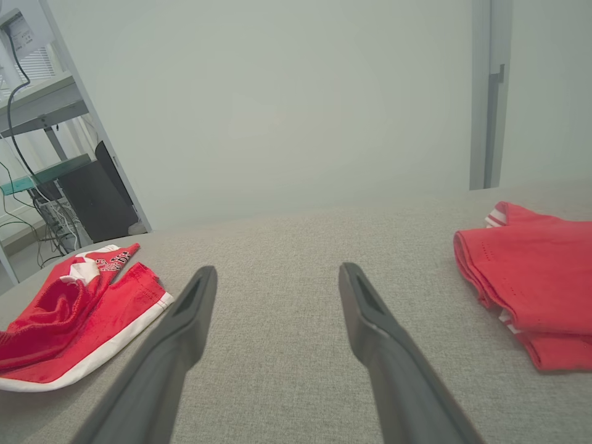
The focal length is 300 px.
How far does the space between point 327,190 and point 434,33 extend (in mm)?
396

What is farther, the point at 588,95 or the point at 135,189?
the point at 135,189

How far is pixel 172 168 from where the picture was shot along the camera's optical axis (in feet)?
2.97

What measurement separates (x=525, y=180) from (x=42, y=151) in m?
3.38

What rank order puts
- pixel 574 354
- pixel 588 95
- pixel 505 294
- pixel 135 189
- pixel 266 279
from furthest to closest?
pixel 135 189
pixel 588 95
pixel 266 279
pixel 505 294
pixel 574 354

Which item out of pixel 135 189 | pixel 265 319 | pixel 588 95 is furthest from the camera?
pixel 135 189

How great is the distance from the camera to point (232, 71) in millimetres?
753

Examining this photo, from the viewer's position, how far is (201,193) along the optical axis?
92.0cm

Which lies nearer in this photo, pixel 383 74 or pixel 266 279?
pixel 266 279

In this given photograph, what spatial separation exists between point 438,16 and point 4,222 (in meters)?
3.03

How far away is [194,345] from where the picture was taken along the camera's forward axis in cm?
7.7

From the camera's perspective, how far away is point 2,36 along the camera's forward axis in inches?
39.61

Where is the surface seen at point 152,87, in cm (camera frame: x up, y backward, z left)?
(35.6, -80.9, 38.2)

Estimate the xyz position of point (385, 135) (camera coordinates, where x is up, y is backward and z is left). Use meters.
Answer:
(0.199, -0.748, -0.207)

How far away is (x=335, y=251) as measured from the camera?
1.196 feet

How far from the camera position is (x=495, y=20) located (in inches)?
24.37

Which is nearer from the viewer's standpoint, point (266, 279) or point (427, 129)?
point (266, 279)

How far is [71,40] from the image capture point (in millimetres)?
795

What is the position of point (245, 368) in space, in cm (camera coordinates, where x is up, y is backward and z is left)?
(-12.1, -23.9, 4.2)

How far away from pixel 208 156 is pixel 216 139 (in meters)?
0.06

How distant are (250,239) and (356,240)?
0.521 ft

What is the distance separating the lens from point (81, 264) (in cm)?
39.7

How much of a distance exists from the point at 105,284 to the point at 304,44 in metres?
0.63
